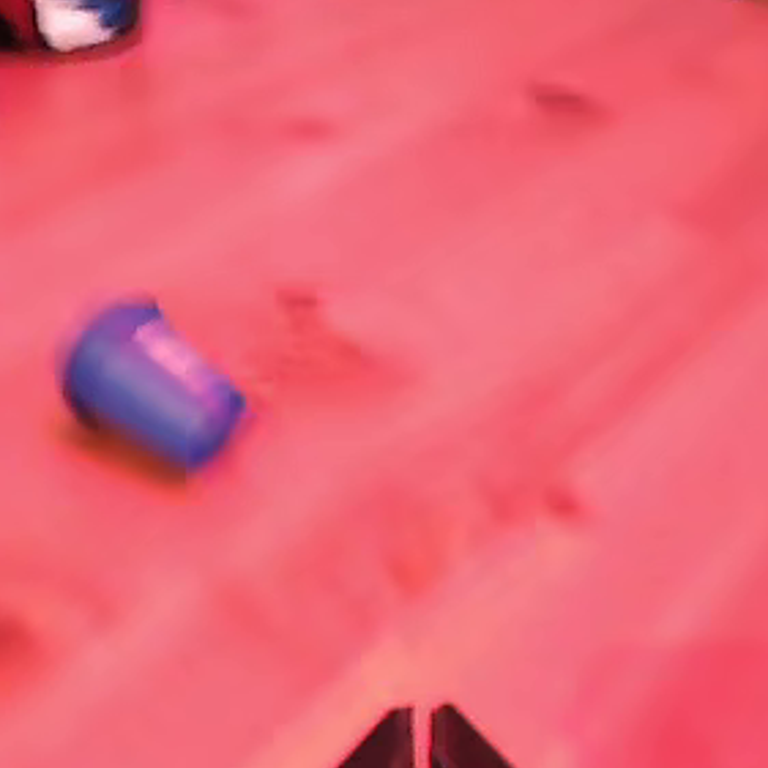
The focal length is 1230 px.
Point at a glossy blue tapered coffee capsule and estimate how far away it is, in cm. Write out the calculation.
Pixel: (138, 381)
Edge pixels: (87, 329), (212, 454)
Size in pixels = sqrt((212 - 87)^2 + (454 - 329)^2) = 177 px
True size ≈ 4.4 cm
Distance from the camera = focal length * true size / size in pixels = 1230 * 4.4 / 177 = 30.6 cm
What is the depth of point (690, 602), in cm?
30.8
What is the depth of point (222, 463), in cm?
32.5
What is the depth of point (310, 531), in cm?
31.1
